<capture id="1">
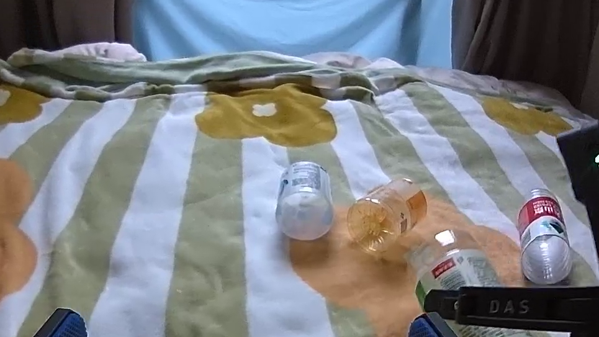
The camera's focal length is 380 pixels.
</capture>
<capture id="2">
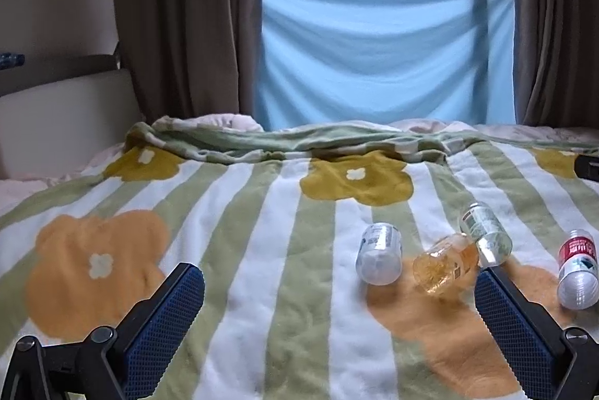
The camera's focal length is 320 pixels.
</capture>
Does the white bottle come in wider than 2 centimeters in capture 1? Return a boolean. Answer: True
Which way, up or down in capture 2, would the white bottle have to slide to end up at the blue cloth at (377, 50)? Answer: Up
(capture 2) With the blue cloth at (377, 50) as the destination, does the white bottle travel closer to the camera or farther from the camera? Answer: Farther
